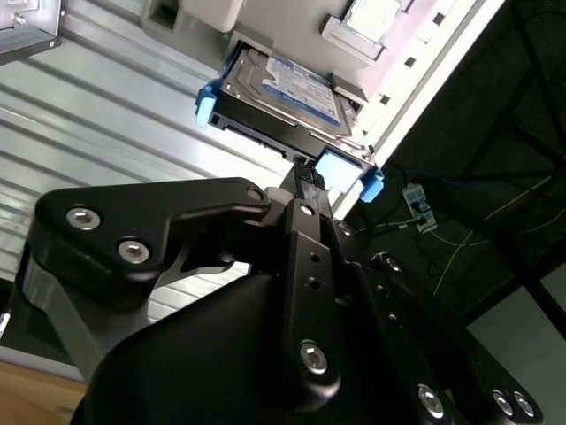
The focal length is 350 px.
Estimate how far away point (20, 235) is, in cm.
45.3
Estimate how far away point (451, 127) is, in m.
1.199
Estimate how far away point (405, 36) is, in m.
0.302
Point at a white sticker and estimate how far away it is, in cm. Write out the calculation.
Position in the image: (295, 84)
Edges: (266, 69), (335, 105)
Apparent size = sqrt((335 - 266)^2 + (105 - 69)^2) = 78 px
True size: about 5.8 cm
Depth = focal length * true size / apparent size = 350 * 5.8 / 78 = 26.0 cm
